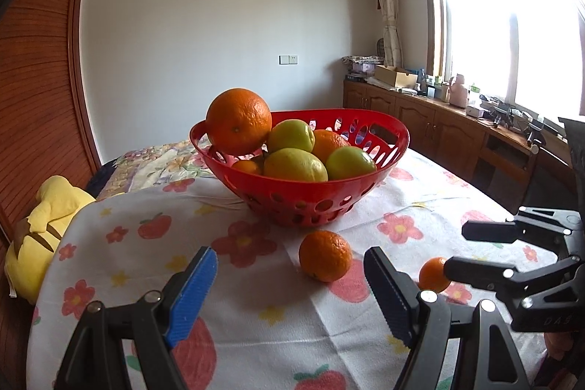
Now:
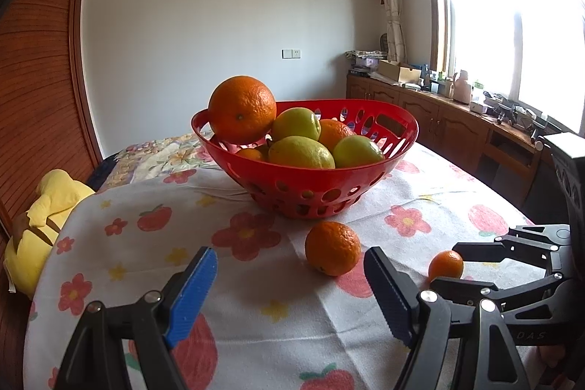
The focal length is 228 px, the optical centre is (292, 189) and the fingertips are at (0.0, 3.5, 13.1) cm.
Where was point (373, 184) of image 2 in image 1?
[365, 193]
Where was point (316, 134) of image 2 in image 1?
[310, 145]
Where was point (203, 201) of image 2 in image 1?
[202, 210]
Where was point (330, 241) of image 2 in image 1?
[322, 249]
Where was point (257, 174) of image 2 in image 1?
[252, 186]
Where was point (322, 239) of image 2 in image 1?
[314, 247]
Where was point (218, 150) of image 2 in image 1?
[215, 163]
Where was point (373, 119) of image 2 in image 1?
[367, 129]
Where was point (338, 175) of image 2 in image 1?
[331, 187]
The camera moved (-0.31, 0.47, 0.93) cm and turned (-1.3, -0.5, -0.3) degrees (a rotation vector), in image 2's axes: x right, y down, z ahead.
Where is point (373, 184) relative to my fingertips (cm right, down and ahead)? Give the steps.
Same point in image 1: (365, 193)
Lens distortion: small
Without the rotation = (365, 193) rotated by (1.3, 0.5, 0.3) degrees = (367, 188)
Shift in x = 367 - 373 = -6 px, too small to triangulate
Depth ≈ 19.0 cm
Right of the camera ≈ 7.1 cm
Down from the camera ≈ -0.4 cm
Offset = (right, down, depth) - fingertips = (7.1, -0.4, 19.0) - (0.0, 3.5, 13.1) = (7.1, -3.9, 5.9) cm
Is that point where the fingertips would close? no
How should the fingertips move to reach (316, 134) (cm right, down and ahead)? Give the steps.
Same point in image 1: (310, 145)
Lens distortion: small
Without the rotation = (310, 145) rotated by (1.3, 0.5, 0.3) degrees = (312, 140)
Shift in y = 140 - 134 = 6 px, too small to triangulate
Depth ≈ 23.3 cm
Right of the camera = (x - centre x) × depth / focal length = (316 - 292) × 23.3 / 228 = 2.5 cm
Down from the camera = (y - centre y) × depth / focal length = (134 - 189) × 23.3 / 228 = -5.6 cm
Offset = (right, down, depth) - fingertips = (2.5, -5.6, 23.3) - (0.0, 3.5, 13.1) = (2.5, -9.1, 10.2) cm
Is that point where the fingertips would close? no
